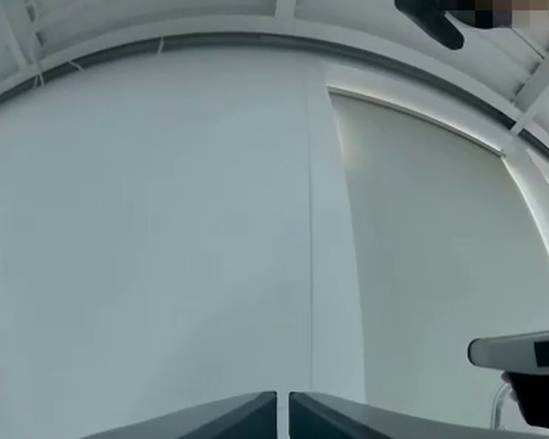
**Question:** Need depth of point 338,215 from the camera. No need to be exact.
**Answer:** 49cm

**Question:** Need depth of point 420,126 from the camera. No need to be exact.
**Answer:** 129cm

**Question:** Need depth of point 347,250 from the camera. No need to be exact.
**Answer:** 44cm

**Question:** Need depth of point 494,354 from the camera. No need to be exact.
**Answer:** 11cm

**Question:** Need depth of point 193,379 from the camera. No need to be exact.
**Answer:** 27cm

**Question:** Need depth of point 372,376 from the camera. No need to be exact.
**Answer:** 42cm

